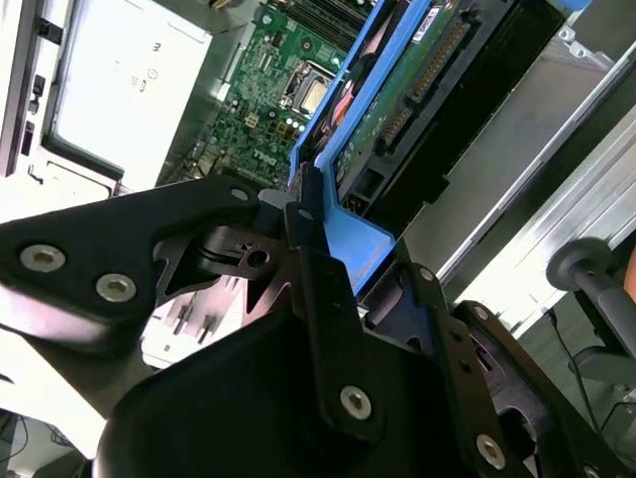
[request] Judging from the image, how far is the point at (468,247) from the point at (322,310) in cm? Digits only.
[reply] 26.5
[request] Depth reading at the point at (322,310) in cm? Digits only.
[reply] 8.0
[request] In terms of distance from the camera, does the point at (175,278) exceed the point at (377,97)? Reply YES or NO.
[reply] NO
